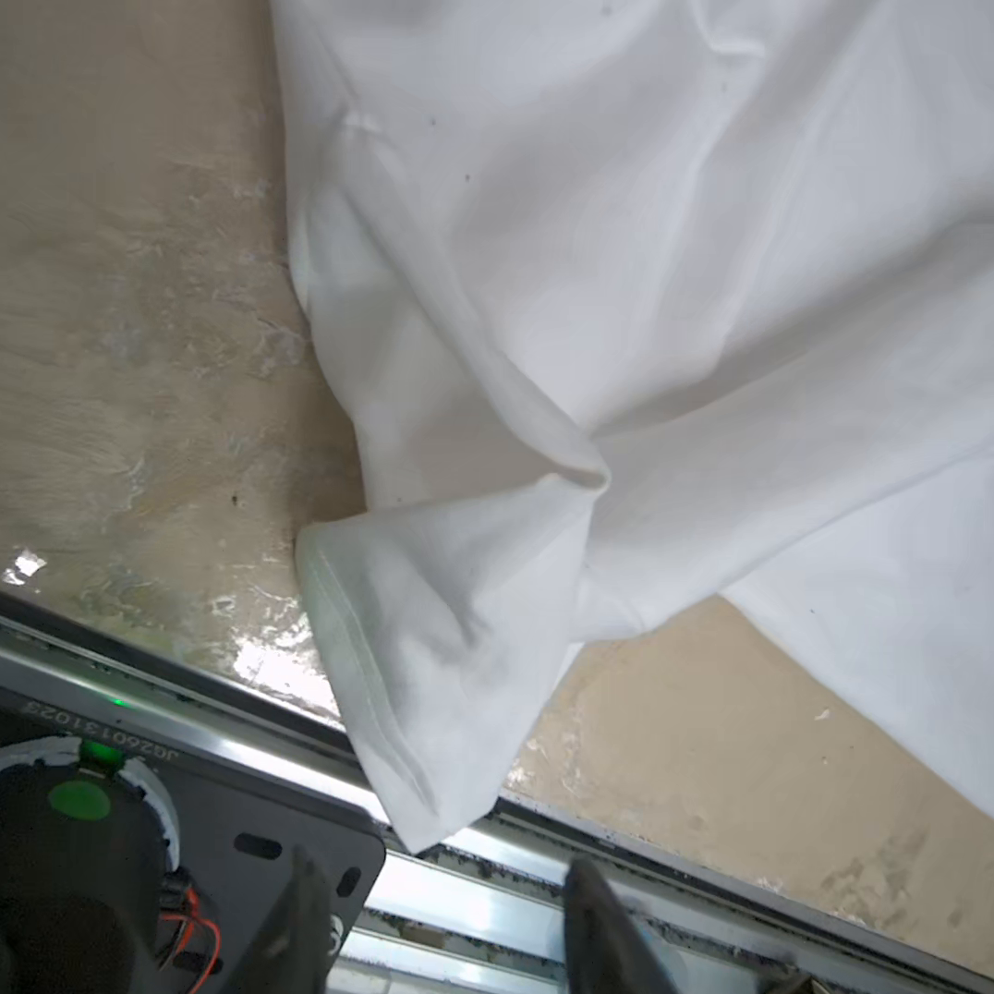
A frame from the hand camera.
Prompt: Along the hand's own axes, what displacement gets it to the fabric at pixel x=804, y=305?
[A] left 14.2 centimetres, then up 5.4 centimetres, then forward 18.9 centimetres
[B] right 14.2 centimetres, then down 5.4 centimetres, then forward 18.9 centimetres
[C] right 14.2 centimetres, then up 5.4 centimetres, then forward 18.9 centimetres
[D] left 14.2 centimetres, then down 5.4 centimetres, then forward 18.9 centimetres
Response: C

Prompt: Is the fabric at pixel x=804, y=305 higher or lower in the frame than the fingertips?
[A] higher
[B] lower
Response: A

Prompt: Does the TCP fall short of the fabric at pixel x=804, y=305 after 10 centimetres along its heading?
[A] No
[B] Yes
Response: B

